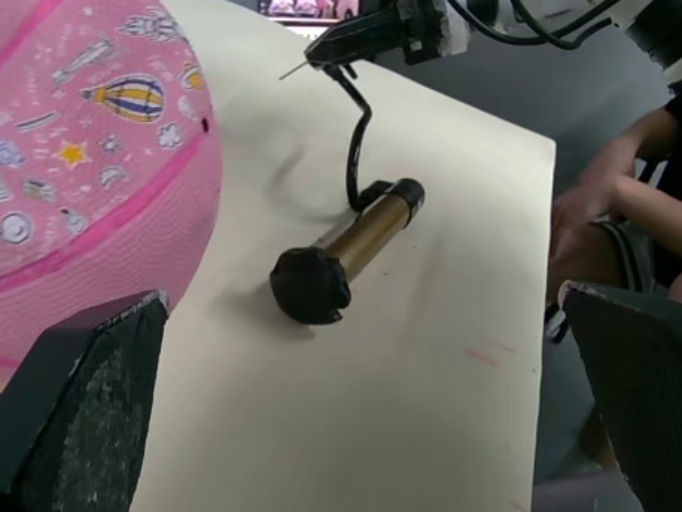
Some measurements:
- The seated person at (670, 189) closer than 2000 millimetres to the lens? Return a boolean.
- true
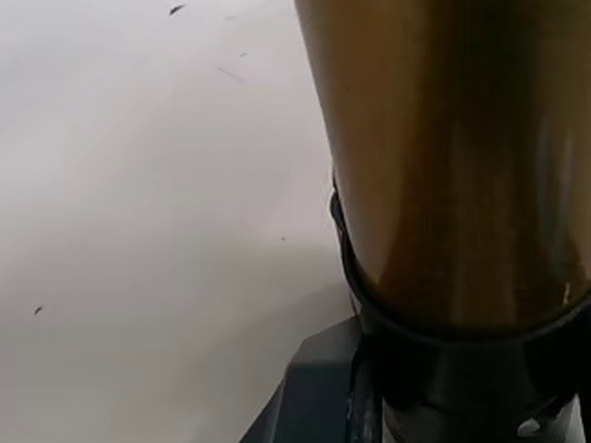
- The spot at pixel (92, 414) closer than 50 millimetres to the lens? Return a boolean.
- false
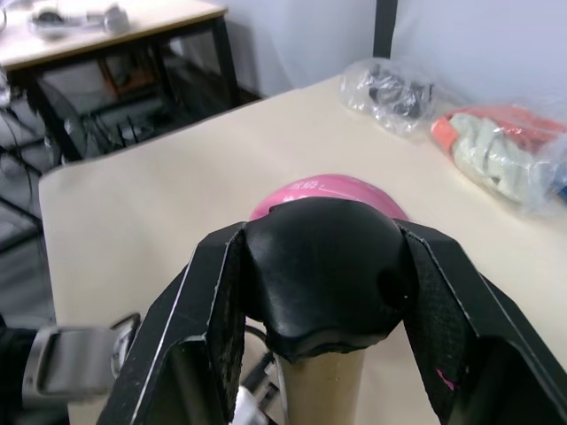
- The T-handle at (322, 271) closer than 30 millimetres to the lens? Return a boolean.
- false
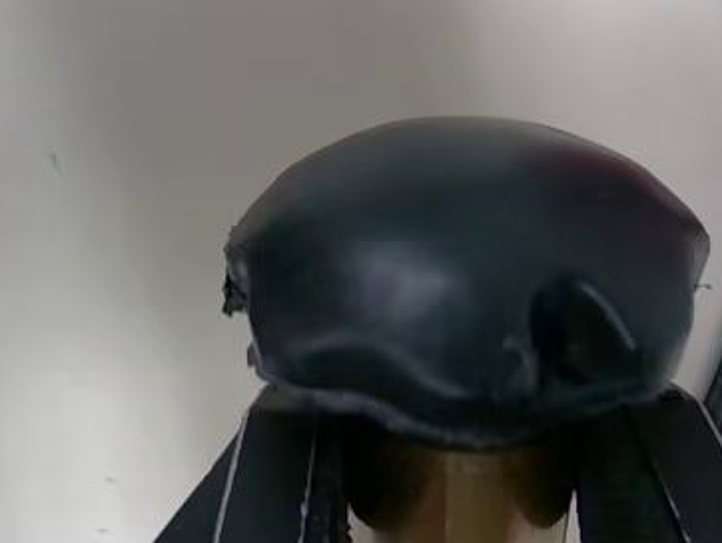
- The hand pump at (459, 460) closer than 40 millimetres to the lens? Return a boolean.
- false
